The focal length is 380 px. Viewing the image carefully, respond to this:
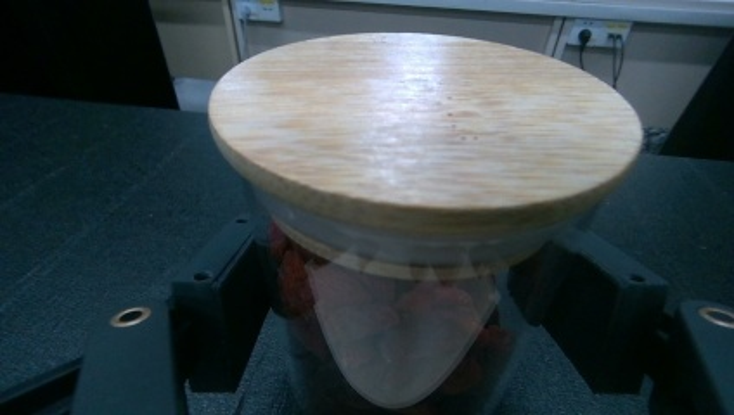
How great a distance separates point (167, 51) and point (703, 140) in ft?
6.220

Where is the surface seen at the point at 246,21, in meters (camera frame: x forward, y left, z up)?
(1.438, 0.457, 0.721)

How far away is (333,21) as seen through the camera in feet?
4.518

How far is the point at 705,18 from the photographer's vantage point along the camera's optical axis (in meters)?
1.144

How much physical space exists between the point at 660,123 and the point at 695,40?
11.04 inches

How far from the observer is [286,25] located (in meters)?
1.419

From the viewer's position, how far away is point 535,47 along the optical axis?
4.288 feet

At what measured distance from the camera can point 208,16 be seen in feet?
4.793

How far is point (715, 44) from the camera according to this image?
3.926ft

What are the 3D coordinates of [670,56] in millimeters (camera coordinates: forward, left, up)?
(1235, -1012, 506)

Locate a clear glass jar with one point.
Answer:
(390, 346)

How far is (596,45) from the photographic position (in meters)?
1.254

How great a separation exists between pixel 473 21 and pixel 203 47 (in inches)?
42.16

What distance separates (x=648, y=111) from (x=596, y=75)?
9.66 inches

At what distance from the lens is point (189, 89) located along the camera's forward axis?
5.094 feet

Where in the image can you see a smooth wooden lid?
[424, 130]
